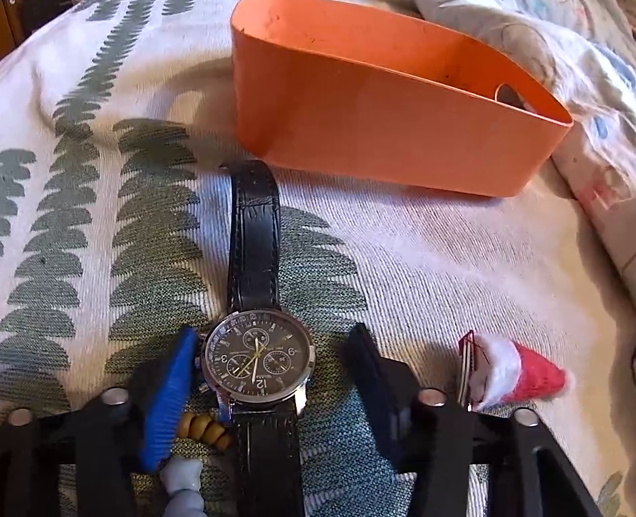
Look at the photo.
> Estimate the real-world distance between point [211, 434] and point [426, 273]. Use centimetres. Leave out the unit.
11.5
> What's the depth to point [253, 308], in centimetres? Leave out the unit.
12.1
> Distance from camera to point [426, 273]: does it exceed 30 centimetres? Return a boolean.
false
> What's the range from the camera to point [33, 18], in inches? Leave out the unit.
29.9
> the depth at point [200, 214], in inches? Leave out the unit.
6.1
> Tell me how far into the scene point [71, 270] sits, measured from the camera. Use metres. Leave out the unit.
0.136
